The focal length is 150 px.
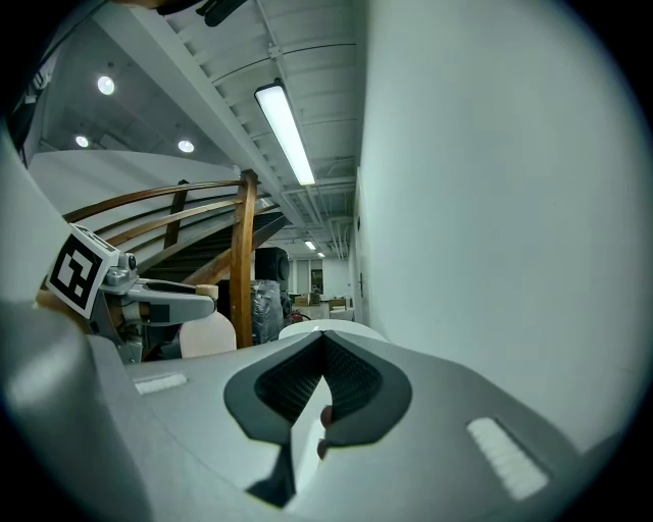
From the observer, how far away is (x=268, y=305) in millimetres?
1819

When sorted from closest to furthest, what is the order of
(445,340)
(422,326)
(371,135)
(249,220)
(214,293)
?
(214,293)
(445,340)
(422,326)
(371,135)
(249,220)

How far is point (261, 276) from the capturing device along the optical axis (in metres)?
2.592

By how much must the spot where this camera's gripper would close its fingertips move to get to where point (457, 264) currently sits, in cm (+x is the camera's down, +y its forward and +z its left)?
(-4.1, 13.5, -25.6)

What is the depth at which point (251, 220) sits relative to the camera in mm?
1497

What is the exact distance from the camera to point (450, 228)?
25.7 centimetres

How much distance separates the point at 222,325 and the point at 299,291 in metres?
4.594

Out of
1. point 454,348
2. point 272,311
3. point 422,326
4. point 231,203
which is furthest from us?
point 272,311

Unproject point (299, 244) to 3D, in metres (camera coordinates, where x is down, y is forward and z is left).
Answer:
(-0.361, 3.869, 0.662)

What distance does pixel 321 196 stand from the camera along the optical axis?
6.924ft

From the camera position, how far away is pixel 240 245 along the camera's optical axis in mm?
1358

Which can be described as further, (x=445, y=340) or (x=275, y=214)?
(x=275, y=214)

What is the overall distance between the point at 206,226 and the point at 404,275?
3.134 meters

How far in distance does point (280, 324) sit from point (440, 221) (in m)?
2.190

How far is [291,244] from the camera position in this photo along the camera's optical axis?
12.505 ft

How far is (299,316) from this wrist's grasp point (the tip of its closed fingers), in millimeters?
2673

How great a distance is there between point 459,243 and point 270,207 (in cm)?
219.4

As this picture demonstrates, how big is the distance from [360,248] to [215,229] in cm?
152.7

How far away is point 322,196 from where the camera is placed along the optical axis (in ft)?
7.260

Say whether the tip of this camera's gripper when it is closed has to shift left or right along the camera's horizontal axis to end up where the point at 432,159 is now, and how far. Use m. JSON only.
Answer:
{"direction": "right", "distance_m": 0.247}

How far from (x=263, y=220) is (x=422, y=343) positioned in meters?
2.839

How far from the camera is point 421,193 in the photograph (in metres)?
0.349

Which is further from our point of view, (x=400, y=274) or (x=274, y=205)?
(x=274, y=205)

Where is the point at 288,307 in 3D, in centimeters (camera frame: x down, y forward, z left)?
(95.2, 289.6, 72.8)

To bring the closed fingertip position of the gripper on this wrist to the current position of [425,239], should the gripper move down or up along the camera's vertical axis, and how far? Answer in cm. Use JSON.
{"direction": "up", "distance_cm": 10.3}

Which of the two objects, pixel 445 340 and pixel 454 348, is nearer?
pixel 454 348

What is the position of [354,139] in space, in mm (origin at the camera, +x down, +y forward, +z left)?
(-1247, 1375, -301)
